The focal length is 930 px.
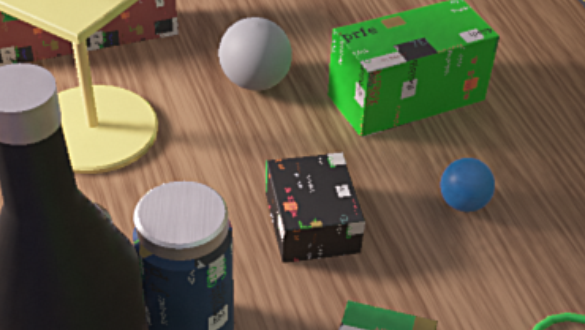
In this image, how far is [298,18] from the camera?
94.0cm

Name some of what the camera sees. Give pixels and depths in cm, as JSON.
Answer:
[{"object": "box", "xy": [410, 65], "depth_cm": 78.2}, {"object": "ball", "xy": [467, 185], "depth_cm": 72.5}]

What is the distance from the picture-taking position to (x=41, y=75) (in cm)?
38.6

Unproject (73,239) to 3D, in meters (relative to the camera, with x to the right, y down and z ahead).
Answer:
(-0.096, 0.033, 0.421)

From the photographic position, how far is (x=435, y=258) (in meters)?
0.718

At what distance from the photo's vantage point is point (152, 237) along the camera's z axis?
563 millimetres

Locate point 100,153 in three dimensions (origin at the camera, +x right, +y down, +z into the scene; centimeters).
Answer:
(-15.6, -0.9, 77.7)

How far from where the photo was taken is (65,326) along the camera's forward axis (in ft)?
1.416

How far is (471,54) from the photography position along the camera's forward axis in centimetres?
80.8

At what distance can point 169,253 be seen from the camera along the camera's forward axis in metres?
0.564

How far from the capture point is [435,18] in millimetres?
822
